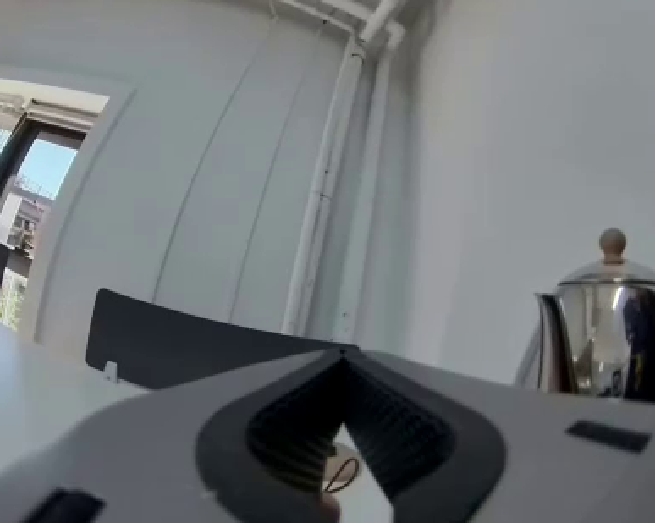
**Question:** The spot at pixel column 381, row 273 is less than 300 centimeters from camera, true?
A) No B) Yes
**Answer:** B

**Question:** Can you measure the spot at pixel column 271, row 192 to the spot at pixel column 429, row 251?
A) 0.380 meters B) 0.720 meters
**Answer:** B

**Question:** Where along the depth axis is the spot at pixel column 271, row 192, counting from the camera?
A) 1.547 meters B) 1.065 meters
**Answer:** B

